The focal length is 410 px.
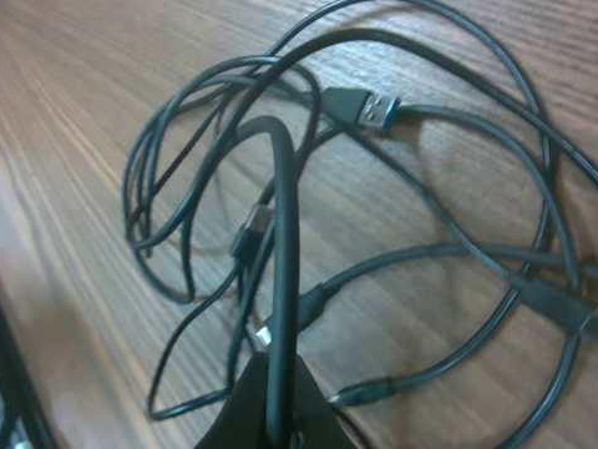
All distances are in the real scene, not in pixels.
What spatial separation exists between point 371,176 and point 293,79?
0.065m

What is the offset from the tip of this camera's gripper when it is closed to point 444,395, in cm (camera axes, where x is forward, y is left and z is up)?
(5.1, -5.7, -2.6)

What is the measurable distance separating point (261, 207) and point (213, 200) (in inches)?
1.69

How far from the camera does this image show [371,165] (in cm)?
16.8

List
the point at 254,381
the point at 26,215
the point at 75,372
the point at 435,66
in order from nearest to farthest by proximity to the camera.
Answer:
the point at 254,381, the point at 435,66, the point at 75,372, the point at 26,215

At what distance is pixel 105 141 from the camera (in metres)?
0.293

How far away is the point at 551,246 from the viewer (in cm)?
13.1

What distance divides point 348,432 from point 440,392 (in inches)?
1.73

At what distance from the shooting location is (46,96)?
360 millimetres

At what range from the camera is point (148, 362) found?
0.247 metres

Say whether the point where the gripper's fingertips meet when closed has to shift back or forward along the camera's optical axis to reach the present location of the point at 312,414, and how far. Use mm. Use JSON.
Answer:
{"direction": "back", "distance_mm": 31}

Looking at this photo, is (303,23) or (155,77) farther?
(155,77)

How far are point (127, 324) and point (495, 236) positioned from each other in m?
0.226

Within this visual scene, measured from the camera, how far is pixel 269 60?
19.7 centimetres

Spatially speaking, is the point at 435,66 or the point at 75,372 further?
the point at 75,372

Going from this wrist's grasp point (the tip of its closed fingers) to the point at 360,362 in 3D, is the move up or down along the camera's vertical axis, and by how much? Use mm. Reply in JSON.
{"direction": "down", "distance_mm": 21}

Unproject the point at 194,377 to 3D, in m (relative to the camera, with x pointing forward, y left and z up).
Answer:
(0.221, 0.058, -0.085)

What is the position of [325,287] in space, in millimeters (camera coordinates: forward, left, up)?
(174, -11, -27)

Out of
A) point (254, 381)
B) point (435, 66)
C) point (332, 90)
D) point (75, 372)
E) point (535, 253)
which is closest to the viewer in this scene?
point (254, 381)

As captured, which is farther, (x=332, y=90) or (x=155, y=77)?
(x=155, y=77)

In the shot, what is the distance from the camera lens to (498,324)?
0.137 m

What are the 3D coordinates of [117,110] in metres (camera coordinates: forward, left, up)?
(0.284, 0.131, 0.083)

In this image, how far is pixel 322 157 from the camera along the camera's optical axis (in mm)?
181

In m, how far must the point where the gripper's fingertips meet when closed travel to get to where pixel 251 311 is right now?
0.103

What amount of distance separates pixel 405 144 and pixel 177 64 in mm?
161

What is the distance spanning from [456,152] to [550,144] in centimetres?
2.9

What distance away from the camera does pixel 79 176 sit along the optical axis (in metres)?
0.313
